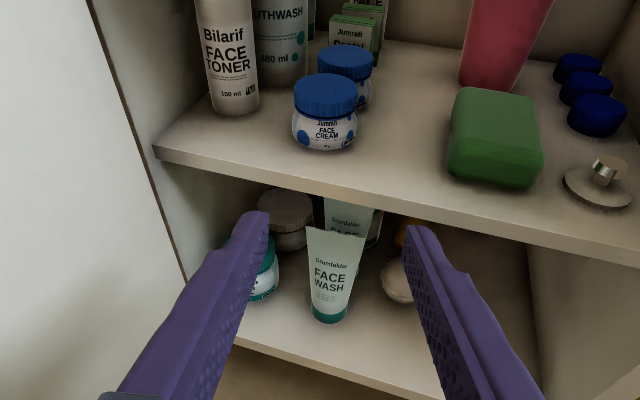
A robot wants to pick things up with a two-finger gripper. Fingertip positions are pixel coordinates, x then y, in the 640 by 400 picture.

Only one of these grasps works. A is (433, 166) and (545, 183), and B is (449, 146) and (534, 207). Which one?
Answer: A

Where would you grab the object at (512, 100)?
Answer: [[435, 132], [545, 168]]

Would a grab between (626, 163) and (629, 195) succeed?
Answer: No

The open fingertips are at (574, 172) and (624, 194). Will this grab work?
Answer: Yes

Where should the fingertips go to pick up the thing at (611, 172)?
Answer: [[568, 171], [629, 198]]

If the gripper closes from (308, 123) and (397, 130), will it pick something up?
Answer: No

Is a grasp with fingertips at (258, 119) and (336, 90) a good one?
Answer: No

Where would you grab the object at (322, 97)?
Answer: [[280, 119], [368, 122]]

